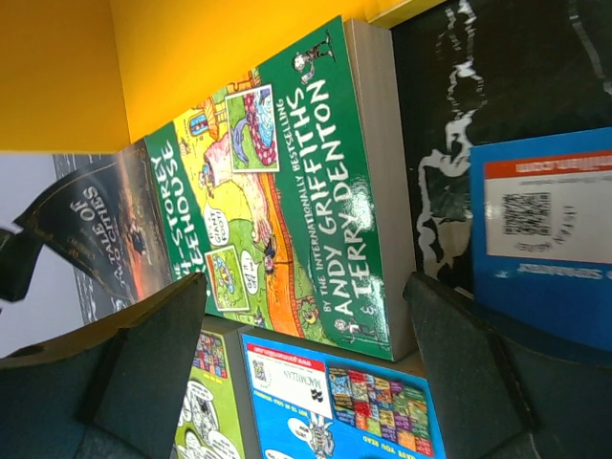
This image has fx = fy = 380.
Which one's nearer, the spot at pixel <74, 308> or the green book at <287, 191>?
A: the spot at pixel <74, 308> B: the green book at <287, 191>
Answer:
B
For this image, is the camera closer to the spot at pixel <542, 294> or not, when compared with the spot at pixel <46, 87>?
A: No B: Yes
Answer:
B
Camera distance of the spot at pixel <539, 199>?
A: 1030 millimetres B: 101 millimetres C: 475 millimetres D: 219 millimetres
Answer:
B
